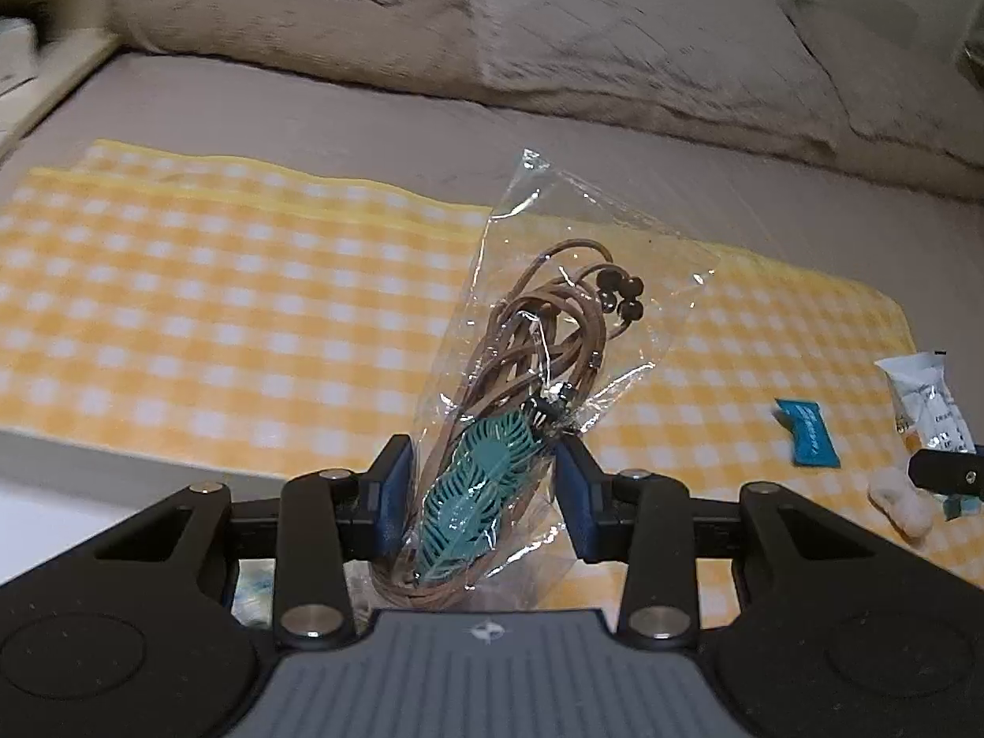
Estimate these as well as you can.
Is the teal feather-shaped pendant @ 463,507's width under 4 centimeters? (yes/no)
Answer: yes
nearer the camera? the yellow checked cloth @ 213,311 or the teal feather-shaped pendant @ 463,507
Answer: the teal feather-shaped pendant
